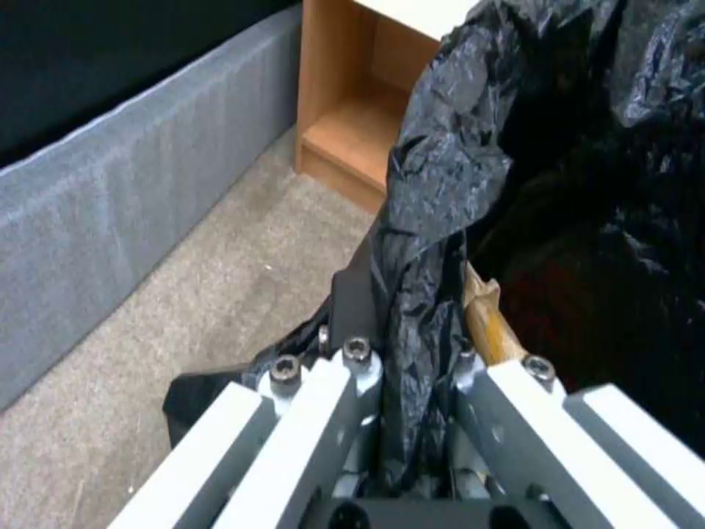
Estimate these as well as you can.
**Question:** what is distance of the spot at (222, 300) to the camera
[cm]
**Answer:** Approximately 53.0 cm

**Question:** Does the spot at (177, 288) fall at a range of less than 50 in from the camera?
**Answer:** Yep

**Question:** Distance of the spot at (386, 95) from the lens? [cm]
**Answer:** Approximately 82.1 cm

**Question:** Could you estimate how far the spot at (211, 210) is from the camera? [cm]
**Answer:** Approximately 61.3 cm

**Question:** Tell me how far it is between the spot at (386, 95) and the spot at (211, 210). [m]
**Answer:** Approximately 0.441 m

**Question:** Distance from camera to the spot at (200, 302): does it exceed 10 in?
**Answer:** Yep

